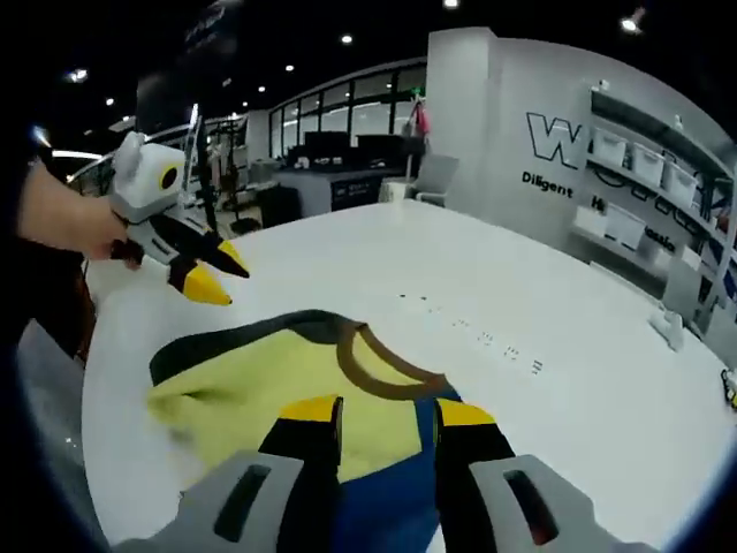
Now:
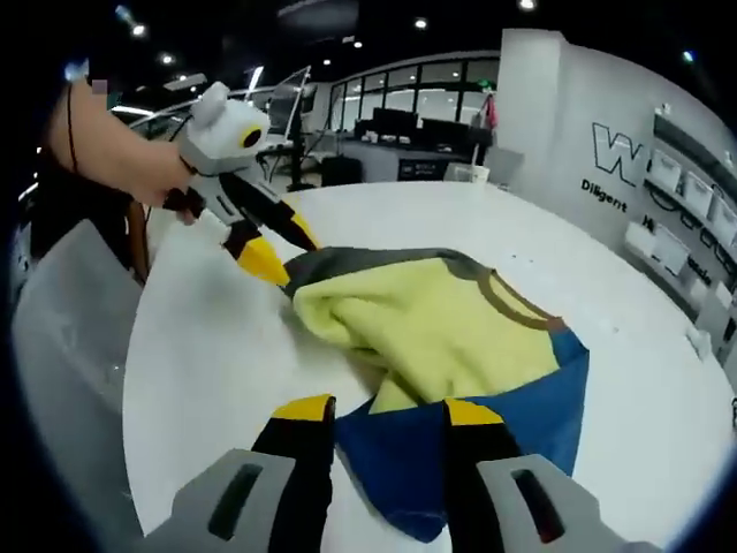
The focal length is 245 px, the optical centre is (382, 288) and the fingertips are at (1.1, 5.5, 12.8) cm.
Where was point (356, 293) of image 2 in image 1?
[198, 389]
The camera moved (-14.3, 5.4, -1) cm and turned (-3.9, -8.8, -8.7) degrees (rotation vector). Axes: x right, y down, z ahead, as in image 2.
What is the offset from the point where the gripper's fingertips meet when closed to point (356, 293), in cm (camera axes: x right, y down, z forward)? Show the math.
In image 1: (198, 389)
Lens distortion: too large to triangulate
Estimated depth ≈ 20.4 cm
Right of the camera = (x - centre x) · depth / focal length = (356 - 382) · 20.4 / 245 = -2.2 cm
Down from the camera = (y - centre y) · depth / focal length = (293 - 288) · 20.4 / 245 = 0.4 cm
Offset = (right, down, depth) - fingertips = (-2.2, 0.4, 20.4) - (1.1, 5.5, 12.8) = (-3.3, -5.1, 7.6) cm
Would the fingertips close on that exact spot? no
